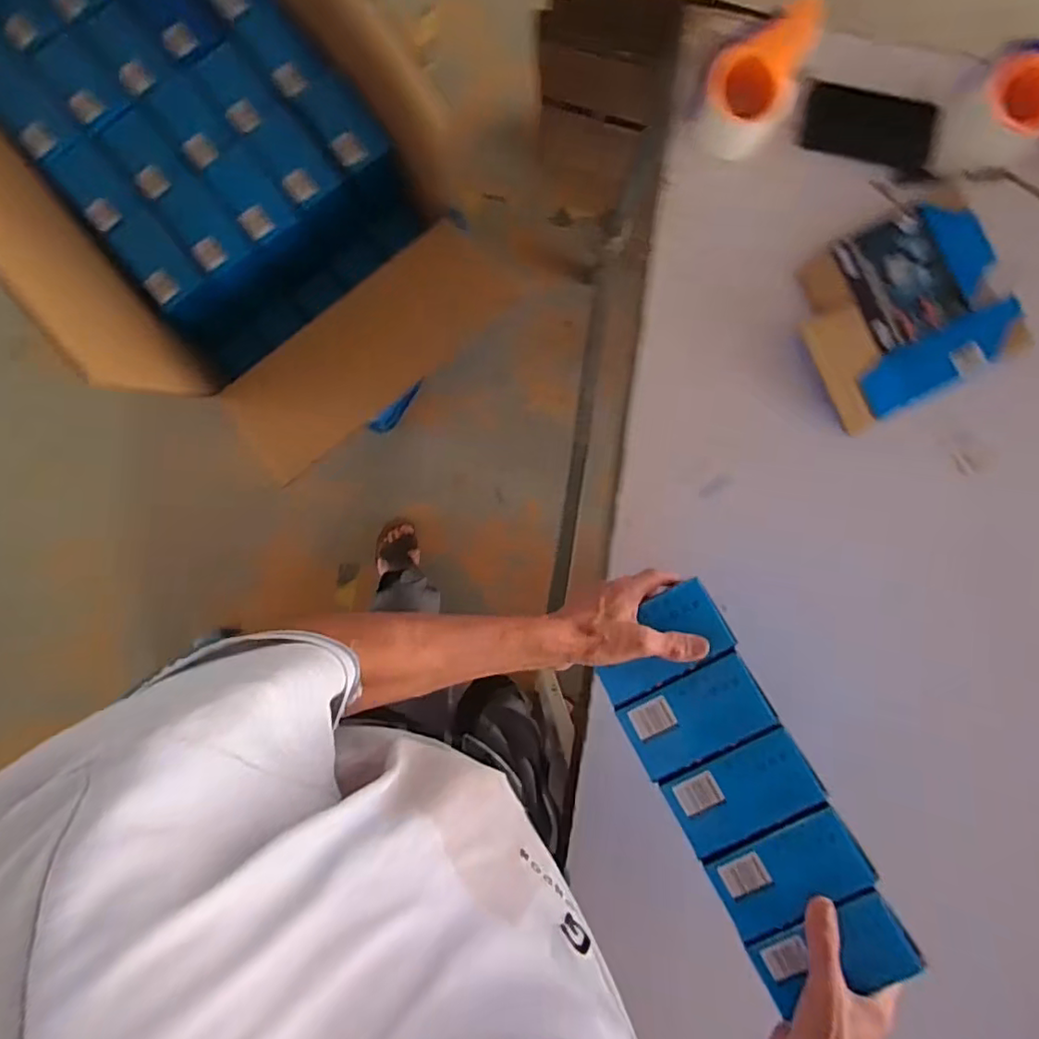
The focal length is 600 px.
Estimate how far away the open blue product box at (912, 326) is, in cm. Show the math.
Edge pixels: (808, 355), (996, 258)
Physical size: about 24.8 cm
Size in the image = sqrt((996 - 808)^2 + (355 - 258)^2) = 212 px
Depth = focal length * physical size / size in the image = 600 * 24.8 / 212 = 70.2 cm
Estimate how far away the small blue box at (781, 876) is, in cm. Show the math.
Edge pixels: (725, 907), (858, 843)
Physical size: about 12.4 cm
Size in the image = sqrt((858 - 725)^2 + (907 - 843)^2) = 148 px
Depth = focal length * physical size / size in the image = 600 * 12.4 / 148 = 50.3 cm
